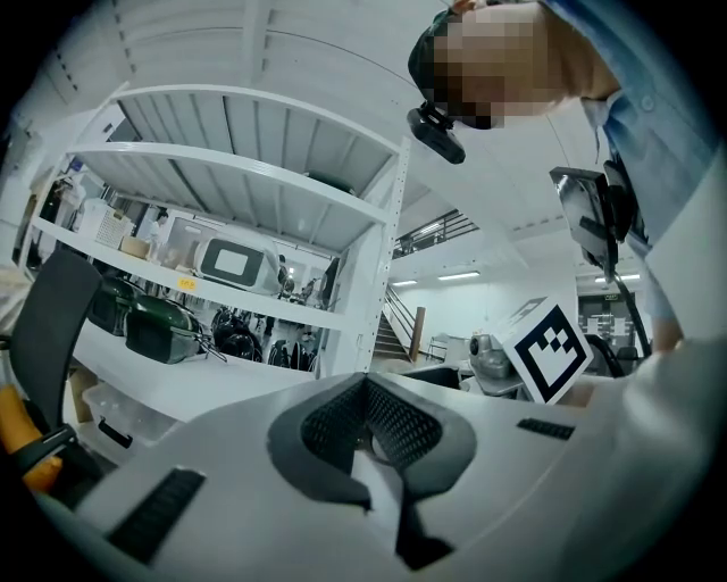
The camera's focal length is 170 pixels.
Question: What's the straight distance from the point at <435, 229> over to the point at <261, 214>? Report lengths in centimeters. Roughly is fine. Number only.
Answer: 419

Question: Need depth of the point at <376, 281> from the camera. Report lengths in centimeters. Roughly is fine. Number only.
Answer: 59

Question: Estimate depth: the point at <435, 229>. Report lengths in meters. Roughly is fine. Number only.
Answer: 4.04

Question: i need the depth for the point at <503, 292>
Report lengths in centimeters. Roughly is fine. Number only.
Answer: 312

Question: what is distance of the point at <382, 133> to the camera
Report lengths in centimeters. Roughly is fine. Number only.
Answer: 128

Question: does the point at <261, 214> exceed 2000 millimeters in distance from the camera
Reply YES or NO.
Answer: NO

